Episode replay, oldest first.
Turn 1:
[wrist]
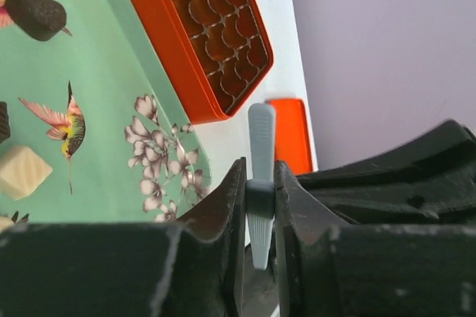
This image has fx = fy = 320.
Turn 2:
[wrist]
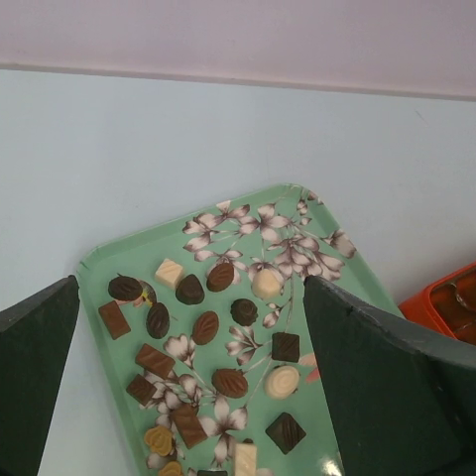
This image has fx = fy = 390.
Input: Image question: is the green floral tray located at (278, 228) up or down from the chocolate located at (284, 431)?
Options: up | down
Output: up
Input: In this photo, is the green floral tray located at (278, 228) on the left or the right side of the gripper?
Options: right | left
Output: right
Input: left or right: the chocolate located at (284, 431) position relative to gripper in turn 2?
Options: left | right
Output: right
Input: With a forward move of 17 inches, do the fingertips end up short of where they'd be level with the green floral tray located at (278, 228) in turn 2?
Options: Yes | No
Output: No
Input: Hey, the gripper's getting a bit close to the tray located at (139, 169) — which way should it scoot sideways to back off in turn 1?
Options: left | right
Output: right
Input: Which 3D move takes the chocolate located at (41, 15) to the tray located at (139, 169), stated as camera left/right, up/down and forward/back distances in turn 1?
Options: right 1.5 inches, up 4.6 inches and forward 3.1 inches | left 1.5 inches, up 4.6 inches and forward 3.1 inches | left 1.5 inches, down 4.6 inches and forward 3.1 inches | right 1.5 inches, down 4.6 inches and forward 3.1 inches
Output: right 1.5 inches, down 4.6 inches and forward 3.1 inches
